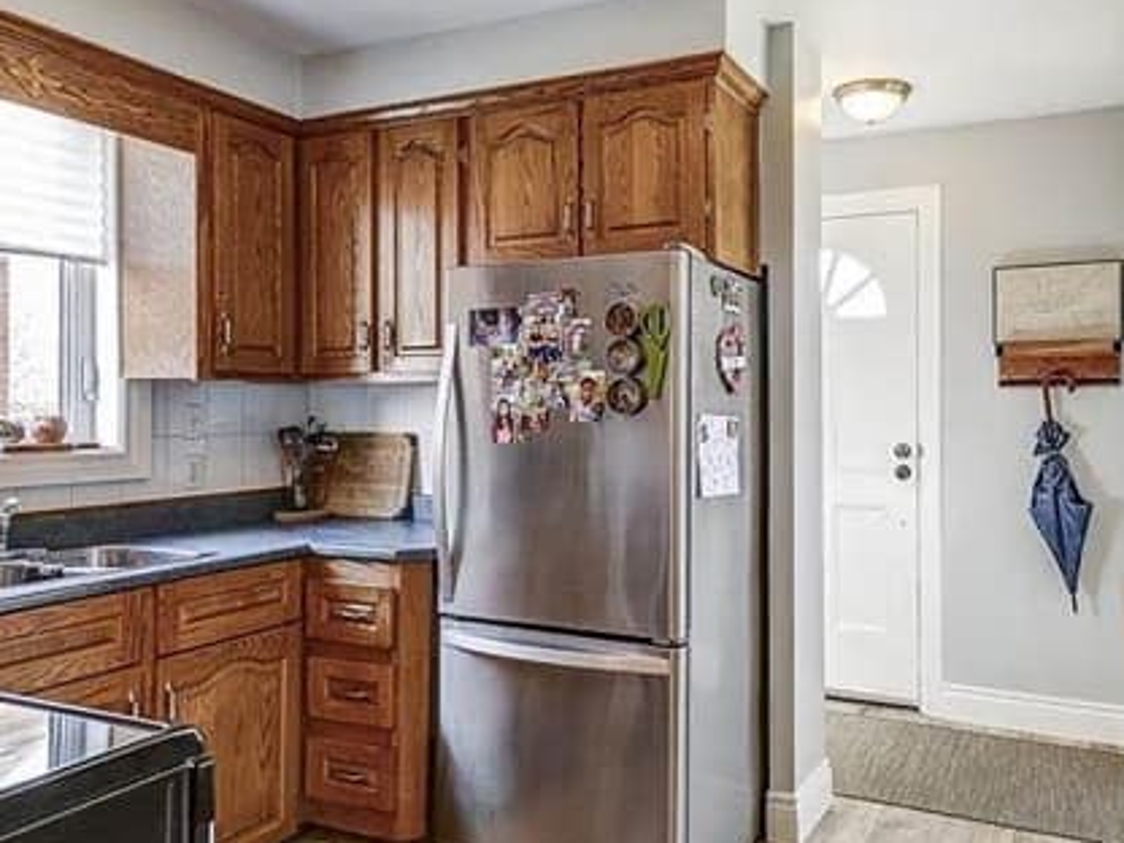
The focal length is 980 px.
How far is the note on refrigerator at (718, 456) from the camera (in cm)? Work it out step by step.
Edge pixels: (718, 414), (720, 498)
Actual span ~ 22.5 cm
Span in the image = sqrt((720 - 718)**2 + (498 - 414)**2) = 84 px
Distance from the camera = focal length * actual span / span in the image = 980 * 22.5 / 84 = 262.5 cm
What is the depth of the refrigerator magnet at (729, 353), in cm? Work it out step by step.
Edge pixels: (733, 321), (733, 394)
Actual span ~ 20.2 cm
Span in the image = 394 - 321 = 73 px
Distance from the camera = focal length * actual span / span in the image = 980 * 20.2 / 73 = 271.2 cm
